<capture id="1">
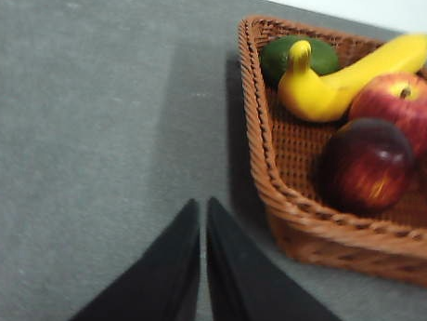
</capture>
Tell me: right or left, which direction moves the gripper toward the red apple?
right
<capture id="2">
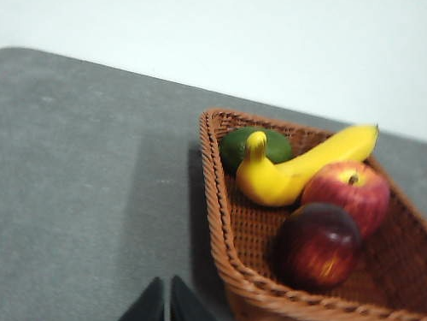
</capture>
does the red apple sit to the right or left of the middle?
right
